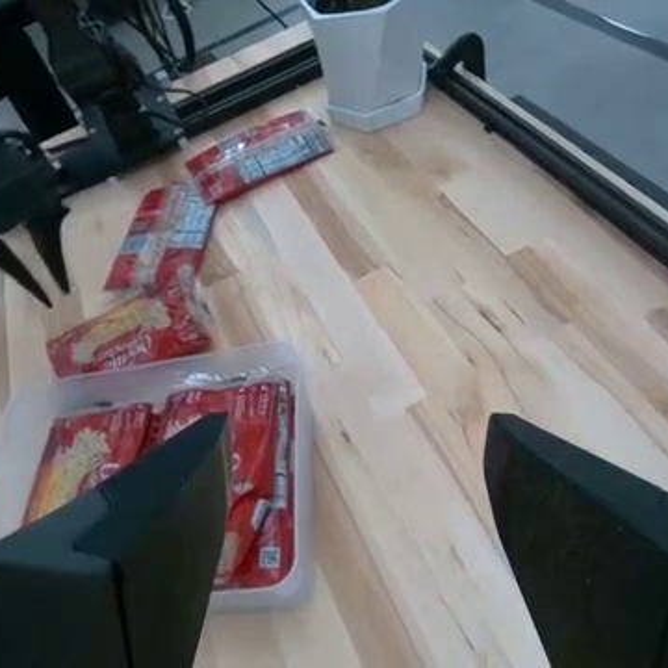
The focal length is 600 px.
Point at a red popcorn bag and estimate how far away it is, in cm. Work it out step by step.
Position in the image: (281, 145)
Edge pixels: (196, 183), (320, 125)
Size in pixels = √((320 - 196)² + (183 - 125)²) = 137 px
True size ≈ 17.1 cm
Distance = focal length · true size / size in pixels = 600 · 17.1 / 137 = 74.9 cm
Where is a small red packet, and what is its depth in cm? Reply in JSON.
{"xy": [169, 232], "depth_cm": 68.3}
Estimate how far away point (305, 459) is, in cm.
45.2
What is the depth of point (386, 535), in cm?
41.4
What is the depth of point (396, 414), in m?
0.474
